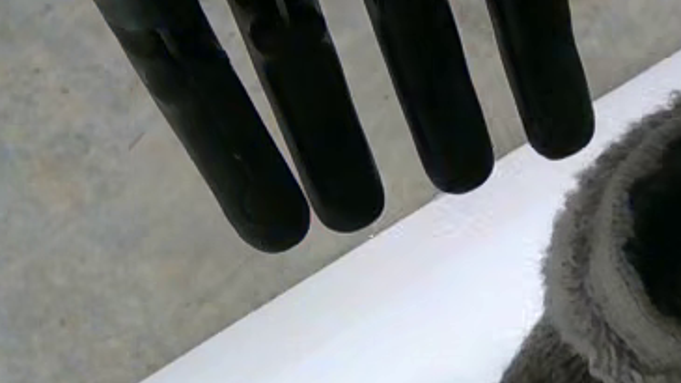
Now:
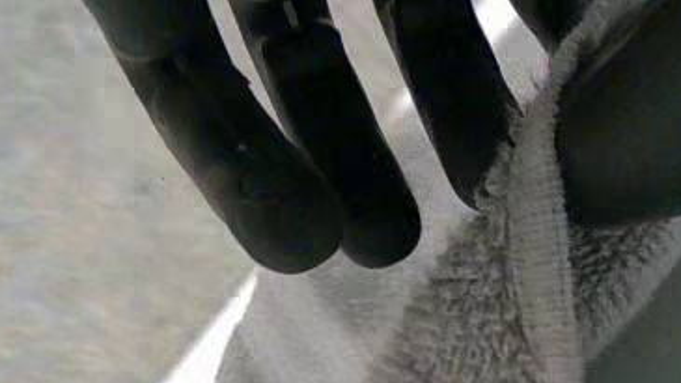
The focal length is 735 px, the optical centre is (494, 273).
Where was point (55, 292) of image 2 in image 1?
[118, 242]
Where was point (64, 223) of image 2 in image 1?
[148, 184]
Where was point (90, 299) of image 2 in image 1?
[145, 259]
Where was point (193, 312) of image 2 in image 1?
[231, 300]
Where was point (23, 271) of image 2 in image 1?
[97, 215]
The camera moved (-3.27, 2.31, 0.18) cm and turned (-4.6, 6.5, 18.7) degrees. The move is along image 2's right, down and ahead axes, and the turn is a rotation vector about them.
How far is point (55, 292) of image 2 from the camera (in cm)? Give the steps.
Same point in image 1: (118, 242)
Lens distortion: small
With the camera's turn undone = (118, 242) rotated by (4.6, -6.5, -18.7) degrees = (8, 325)
Disparity in x = 8 − 55 = -47 px
Pixels from centre = 8 − 494 = -486 px
Depth = (focal length × move right − pixels from centre × move ahead) ÷ disparity = (735 × (-3.27) − (-486) × 0.18) ÷ (-47) = (-2403.45 − (-87.48)) ÷ (-47) = -2315.97 ÷ (-47) = 49.3 cm
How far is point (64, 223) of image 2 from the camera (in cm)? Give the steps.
Same point in image 1: (148, 184)
Lens distortion: small
With the camera's turn undone = (148, 184) rotated by (4.6, -6.5, -18.7) degrees = (17, 256)
Disparity in x = 17 − 64 = -47 px
Pixels from centre = 17 − 494 = -477 px
Depth = (focal length × move right − pixels from centre × move ahead) ÷ disparity = (735 × (-3.27) − (-477) × 0.18) ÷ (-47) = (-2403.45 − (-85.86)) ÷ (-47) = -2317.59 ÷ (-47) = 49.3 cm
